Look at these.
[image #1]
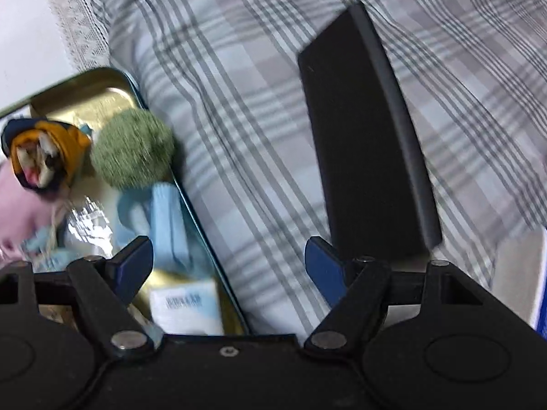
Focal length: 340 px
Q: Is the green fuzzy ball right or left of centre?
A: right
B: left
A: B
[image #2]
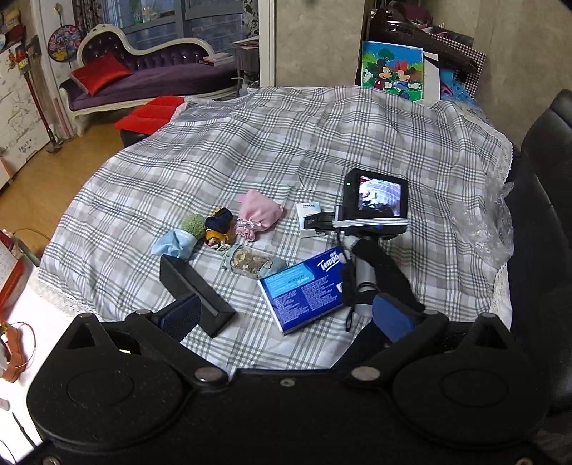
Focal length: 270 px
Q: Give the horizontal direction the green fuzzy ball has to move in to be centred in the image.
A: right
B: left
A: A
